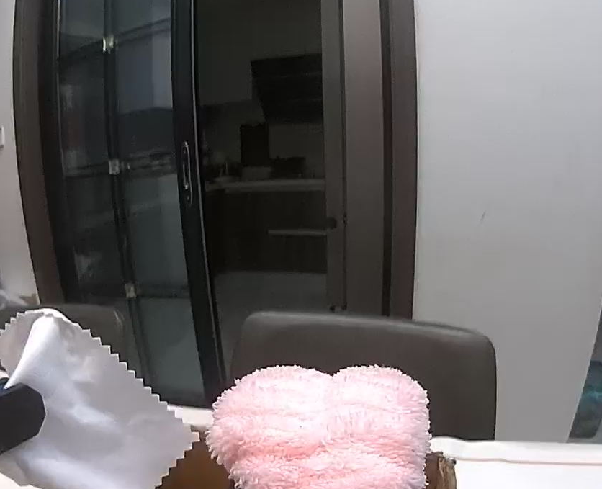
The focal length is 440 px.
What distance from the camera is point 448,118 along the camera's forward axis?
1.147 m

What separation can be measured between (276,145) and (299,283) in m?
1.163

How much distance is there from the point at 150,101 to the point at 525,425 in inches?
68.45

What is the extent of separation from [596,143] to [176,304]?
1.569 m

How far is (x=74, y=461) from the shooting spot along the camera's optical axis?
140mm

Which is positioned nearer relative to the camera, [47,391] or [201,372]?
[47,391]

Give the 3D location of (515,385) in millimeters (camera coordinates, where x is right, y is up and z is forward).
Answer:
(690, -423, 1246)

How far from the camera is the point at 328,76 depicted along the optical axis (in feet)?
4.844

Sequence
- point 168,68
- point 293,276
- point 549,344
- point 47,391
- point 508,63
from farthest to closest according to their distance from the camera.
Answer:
1. point 293,276
2. point 168,68
3. point 549,344
4. point 508,63
5. point 47,391

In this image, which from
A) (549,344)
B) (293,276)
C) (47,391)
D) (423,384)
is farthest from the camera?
(293,276)

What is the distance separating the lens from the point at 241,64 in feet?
11.213

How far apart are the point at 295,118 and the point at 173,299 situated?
7.267 ft

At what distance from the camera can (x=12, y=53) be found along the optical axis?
151.4 cm

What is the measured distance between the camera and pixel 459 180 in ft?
3.856

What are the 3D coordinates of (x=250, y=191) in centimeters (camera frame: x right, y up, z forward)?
(-38.9, 42.5, 347.1)

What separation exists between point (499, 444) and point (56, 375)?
50.4cm

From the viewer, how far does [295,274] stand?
3.497 metres

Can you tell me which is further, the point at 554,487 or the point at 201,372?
the point at 201,372

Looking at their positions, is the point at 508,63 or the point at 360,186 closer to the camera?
the point at 508,63

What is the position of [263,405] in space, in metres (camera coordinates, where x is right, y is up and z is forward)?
(-0.009, -0.038, 0.102)

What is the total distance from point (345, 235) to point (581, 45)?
39.97 inches

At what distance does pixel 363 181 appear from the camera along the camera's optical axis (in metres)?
1.465

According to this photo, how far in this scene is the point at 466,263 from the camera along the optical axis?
3.999 feet
